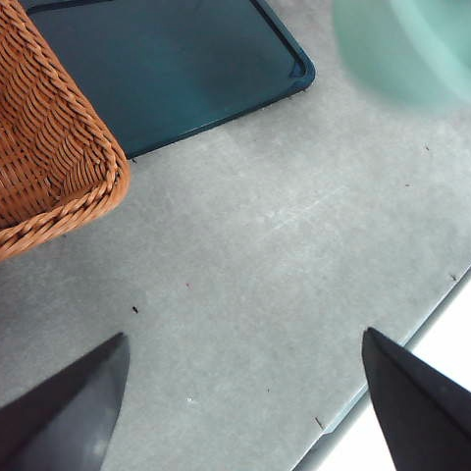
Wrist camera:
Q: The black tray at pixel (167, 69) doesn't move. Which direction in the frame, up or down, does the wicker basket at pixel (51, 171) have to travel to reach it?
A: up
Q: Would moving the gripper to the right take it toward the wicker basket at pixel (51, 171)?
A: no
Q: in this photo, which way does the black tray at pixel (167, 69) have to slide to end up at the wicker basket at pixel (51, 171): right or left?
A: left
